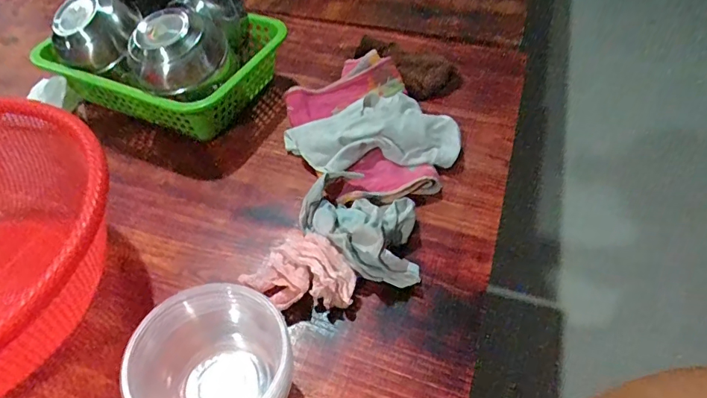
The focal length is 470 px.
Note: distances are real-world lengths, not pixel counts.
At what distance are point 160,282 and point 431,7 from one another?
2.361ft

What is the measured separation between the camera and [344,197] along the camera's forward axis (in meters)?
0.516

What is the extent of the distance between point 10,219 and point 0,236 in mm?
22

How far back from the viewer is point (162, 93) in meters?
0.575

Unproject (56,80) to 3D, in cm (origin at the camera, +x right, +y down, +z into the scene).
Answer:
(-40.8, -16.2, 65.1)

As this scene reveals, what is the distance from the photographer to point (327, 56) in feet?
2.421

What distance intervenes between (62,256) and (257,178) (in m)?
0.239

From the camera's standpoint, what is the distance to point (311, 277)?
459 millimetres

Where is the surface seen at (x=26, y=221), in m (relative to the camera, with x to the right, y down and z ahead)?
(-0.358, 0.025, 0.519)

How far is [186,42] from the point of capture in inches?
22.35

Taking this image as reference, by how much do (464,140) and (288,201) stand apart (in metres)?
0.233

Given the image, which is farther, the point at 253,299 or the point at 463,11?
the point at 463,11

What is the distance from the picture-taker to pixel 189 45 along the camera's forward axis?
569mm

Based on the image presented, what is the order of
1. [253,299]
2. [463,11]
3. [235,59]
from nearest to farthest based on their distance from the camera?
[253,299]
[235,59]
[463,11]

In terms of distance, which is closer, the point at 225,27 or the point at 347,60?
the point at 225,27

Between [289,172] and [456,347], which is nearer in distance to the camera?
[456,347]

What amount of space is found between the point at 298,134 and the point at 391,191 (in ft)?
0.485

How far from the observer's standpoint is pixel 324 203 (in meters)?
0.494

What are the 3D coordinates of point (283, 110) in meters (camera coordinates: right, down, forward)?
(-0.096, -0.121, 0.648)

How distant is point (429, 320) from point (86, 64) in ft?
1.763

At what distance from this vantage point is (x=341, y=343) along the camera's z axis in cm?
43.4

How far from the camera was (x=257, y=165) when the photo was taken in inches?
23.10

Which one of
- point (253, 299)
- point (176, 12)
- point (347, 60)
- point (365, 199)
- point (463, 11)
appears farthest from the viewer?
point (463, 11)
